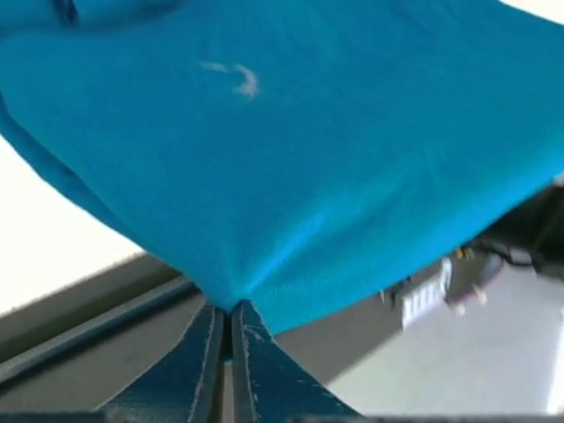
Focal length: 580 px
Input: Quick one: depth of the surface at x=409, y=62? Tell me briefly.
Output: Close to 257 mm.
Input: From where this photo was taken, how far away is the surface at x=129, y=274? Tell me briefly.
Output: Looks like 292 mm.
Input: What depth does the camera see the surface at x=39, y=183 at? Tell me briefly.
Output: Depth: 245 mm.
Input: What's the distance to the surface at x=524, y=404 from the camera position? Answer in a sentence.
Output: I'd say 765 mm.
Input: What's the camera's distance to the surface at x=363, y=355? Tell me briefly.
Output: Approximately 458 mm.
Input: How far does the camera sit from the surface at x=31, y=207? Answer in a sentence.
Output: That's 244 mm.
